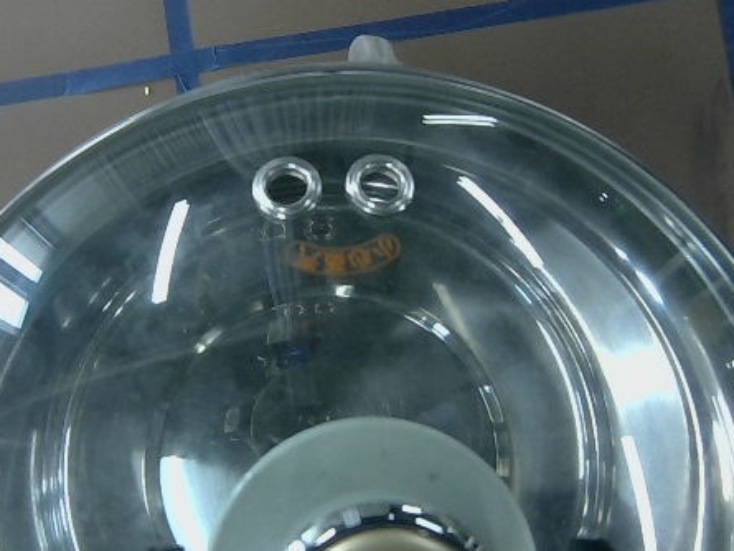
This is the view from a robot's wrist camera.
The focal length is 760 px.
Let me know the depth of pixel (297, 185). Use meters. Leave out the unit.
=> 0.207
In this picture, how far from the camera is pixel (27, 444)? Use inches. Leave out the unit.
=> 8.1
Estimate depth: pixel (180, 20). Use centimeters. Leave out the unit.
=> 32.3
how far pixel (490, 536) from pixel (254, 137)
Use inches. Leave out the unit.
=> 4.4
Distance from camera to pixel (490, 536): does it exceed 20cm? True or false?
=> False.
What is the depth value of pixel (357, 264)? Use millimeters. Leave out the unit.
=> 246
